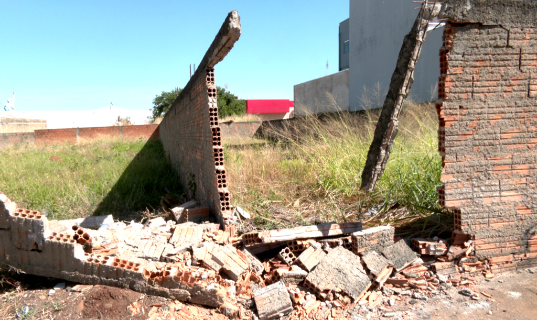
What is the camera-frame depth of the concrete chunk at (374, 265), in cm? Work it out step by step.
Edges: (363, 255), (381, 271)
True size across the line of sight ≈ 25.6 cm
Apparent size = √((381 - 363)² + (271 - 255)²) = 24 px
Focal length ≈ 330 px
Distance from the camera = focal length · true size / apparent size = 330 · 25.6 / 24 = 352.0 cm
